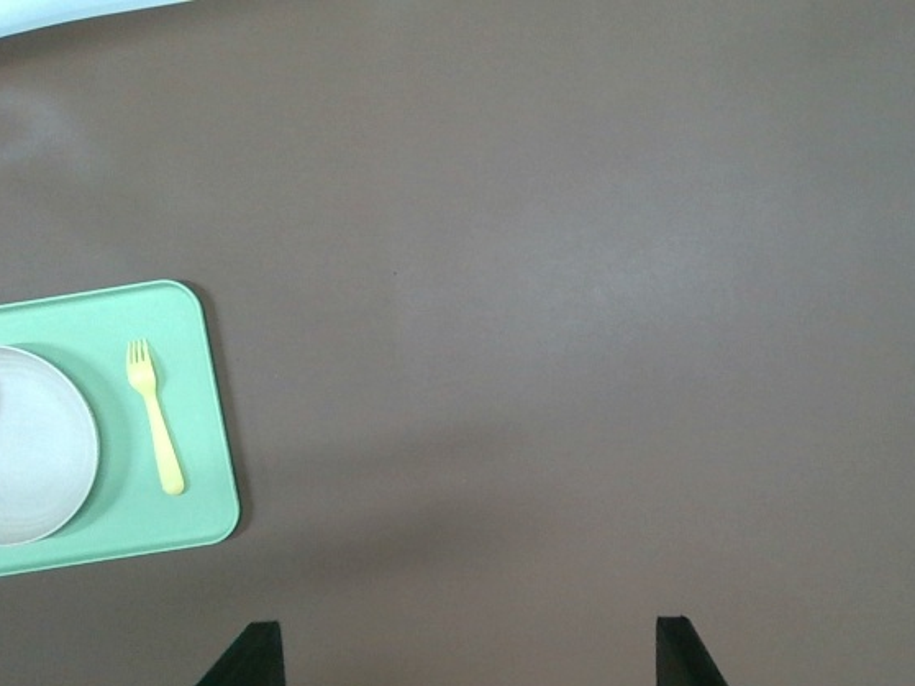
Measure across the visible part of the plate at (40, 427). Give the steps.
Actual size ≈ 17.6 cm
Edges: (40, 358), (40, 537)
Apparent size = 537 − 358 = 179 px
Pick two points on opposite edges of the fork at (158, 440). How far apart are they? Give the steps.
Actual size ≈ 15.6 cm
Edges: (133, 342), (173, 495)
Apparent size = √((173 − 133)² + (495 − 342)²) = 158 px
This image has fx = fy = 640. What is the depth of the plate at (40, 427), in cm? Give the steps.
Distance = focal length × actual size / apparent size = 640 × 17.6 / 179 = 62.9 cm
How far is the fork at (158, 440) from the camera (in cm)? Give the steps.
Distance = focal length × actual size / apparent size = 640 × 15.6 / 158 = 63.2 cm
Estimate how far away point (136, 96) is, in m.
0.605
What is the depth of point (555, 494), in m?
0.637
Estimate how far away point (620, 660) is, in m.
0.652
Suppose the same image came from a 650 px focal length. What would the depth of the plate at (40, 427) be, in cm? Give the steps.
Distance = focal length × actual size / apparent size = 650 × 17.6 / 179 = 63.9 cm
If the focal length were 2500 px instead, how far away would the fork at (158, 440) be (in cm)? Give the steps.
Distance = focal length × actual size / apparent size = 2500 × 15.6 / 158 = 246.8 cm
